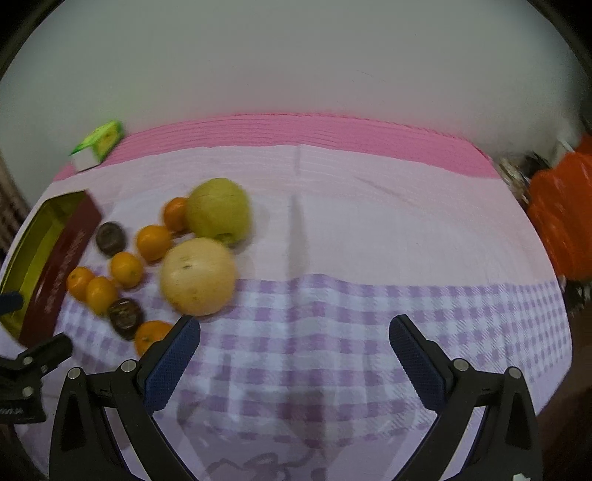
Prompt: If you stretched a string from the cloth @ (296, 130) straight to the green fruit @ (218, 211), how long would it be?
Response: 27.9 centimeters.

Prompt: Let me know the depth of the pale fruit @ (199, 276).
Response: 15.6 centimeters.

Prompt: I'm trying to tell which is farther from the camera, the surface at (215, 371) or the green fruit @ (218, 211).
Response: The green fruit @ (218, 211).

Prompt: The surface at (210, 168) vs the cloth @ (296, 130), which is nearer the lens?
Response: The surface at (210, 168).

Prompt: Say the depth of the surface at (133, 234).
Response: 23.1 centimeters.

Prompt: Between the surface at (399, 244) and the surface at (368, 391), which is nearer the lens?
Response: The surface at (368, 391).

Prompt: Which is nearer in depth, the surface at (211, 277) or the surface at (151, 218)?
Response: The surface at (211, 277).

